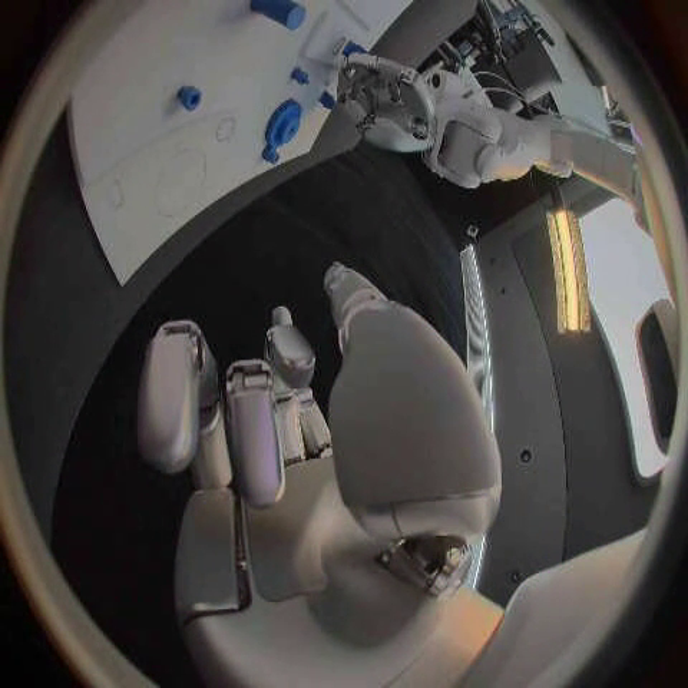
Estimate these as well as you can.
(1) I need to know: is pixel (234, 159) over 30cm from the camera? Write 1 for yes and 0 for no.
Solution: 0
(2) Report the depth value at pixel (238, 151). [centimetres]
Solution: 17.4cm
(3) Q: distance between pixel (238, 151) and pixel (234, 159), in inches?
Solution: 0.4in
